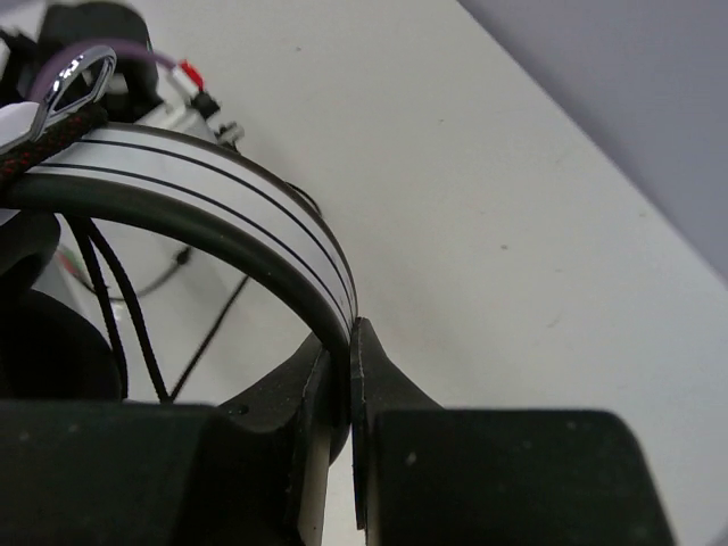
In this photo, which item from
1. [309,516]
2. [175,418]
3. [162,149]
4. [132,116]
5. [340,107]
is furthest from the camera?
[340,107]

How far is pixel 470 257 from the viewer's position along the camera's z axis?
0.57 m

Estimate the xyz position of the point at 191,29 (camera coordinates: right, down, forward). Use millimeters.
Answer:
(-260, -378, 664)

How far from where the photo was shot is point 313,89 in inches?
25.31

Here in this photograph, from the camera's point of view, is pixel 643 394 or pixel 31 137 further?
pixel 643 394

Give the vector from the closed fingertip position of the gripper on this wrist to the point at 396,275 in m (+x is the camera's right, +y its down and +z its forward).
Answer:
(0.046, -0.021, 0.406)

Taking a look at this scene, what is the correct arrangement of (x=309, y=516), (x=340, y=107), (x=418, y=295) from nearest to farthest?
(x=309, y=516) < (x=418, y=295) < (x=340, y=107)

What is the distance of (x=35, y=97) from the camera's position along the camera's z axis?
331mm

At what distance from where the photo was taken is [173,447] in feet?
0.11

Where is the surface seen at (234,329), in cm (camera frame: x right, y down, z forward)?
(-15.1, 5.8, 51.8)

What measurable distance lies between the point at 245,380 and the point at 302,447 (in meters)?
0.47

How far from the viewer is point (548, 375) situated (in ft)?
1.73

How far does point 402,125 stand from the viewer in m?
0.63

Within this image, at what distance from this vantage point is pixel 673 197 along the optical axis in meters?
0.57

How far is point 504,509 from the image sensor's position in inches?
1.18

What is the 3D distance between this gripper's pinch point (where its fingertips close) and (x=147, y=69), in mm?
292

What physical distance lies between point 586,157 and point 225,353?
1.837 feet

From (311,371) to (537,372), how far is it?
492mm

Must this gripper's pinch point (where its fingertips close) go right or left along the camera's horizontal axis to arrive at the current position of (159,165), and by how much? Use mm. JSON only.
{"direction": "left", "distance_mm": 37}

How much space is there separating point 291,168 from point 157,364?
295mm

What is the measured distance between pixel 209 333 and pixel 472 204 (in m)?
0.37

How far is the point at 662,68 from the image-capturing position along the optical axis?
0.51 m

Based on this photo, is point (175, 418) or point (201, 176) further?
point (201, 176)

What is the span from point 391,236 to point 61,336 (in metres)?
0.43

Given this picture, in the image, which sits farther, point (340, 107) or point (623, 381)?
point (340, 107)

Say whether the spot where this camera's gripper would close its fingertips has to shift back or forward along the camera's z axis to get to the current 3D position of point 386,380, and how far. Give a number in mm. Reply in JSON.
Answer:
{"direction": "back", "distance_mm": 57}

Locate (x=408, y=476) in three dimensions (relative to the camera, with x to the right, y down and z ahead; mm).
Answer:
(3, 14, 31)
